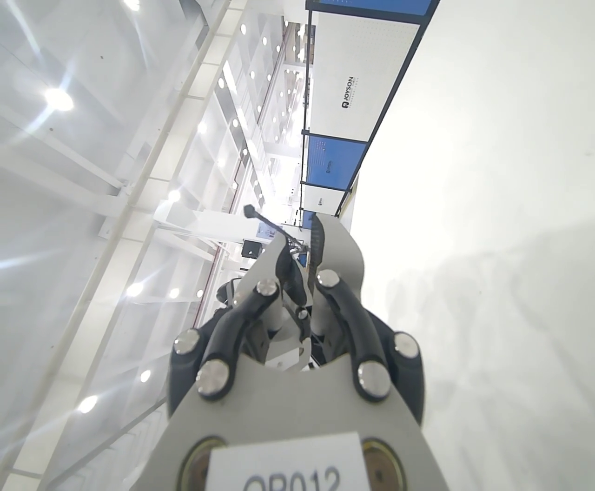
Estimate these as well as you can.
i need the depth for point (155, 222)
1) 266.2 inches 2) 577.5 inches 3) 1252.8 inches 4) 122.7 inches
4
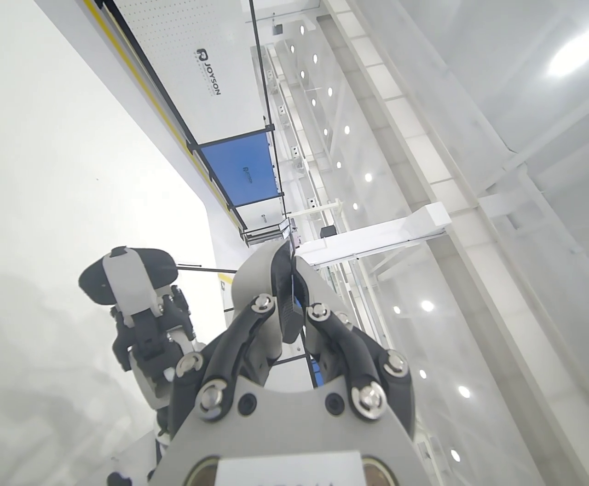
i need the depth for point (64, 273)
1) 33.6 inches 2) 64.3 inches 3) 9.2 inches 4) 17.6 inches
3
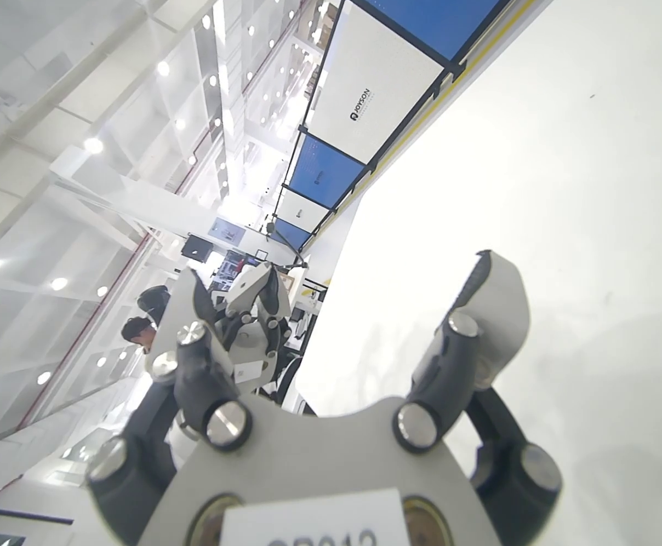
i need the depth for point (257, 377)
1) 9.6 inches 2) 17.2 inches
1
